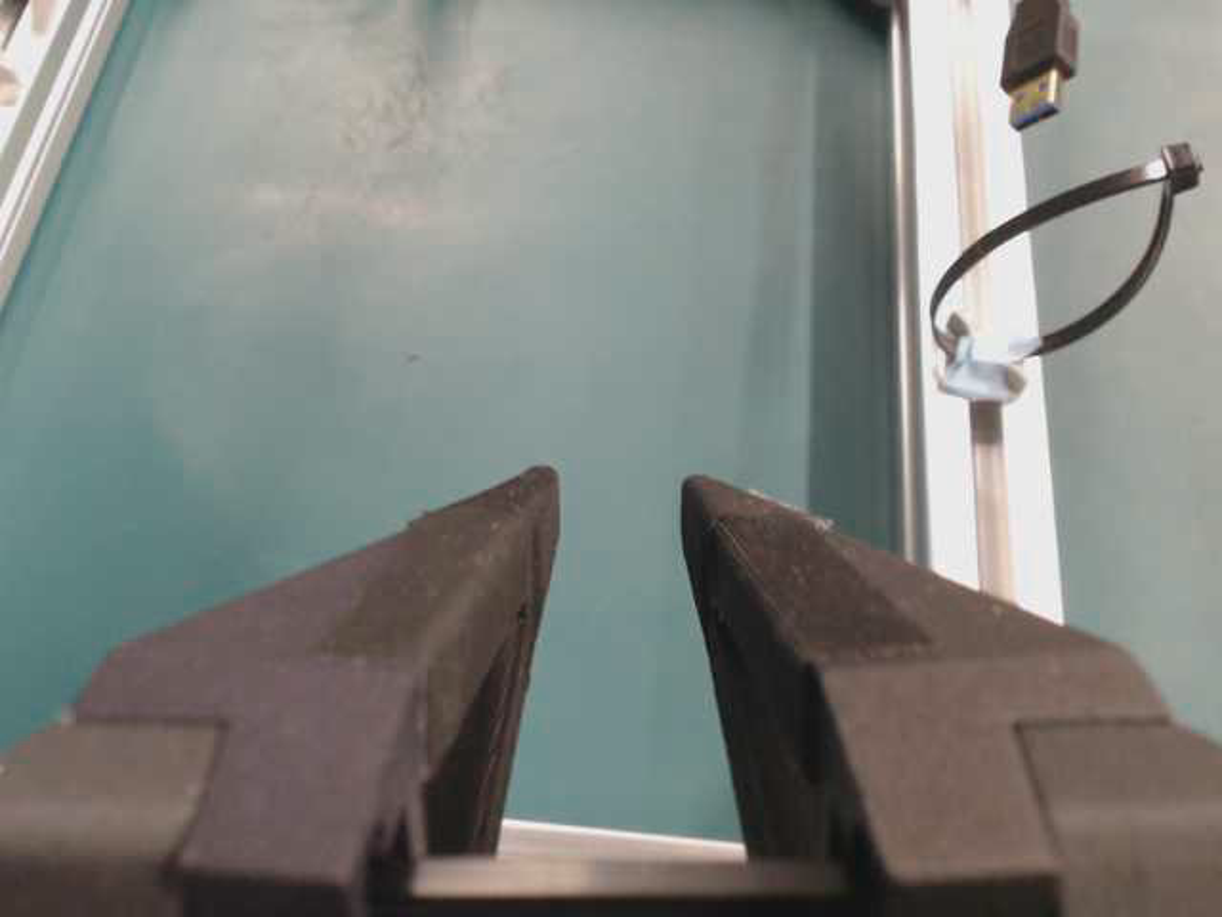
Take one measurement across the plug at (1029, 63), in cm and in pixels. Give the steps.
Physical span ~ 1.5 cm
Endpoints: (1003, 60), (1075, 69)
Span in pixels = sqrt((1075 - 1003)**2 + (69 - 60)**2) = 73 px
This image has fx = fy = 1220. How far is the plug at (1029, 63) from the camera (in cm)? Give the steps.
Distance = focal length * physical span / span in pixels = 1220 * 1.5 / 73 = 25.1 cm
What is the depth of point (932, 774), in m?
0.068
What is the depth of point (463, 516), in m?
0.119
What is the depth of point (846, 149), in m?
0.369
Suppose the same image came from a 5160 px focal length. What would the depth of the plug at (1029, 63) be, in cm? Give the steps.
Distance = focal length * physical span / span in pixels = 5160 * 1.5 / 73 = 106.0 cm
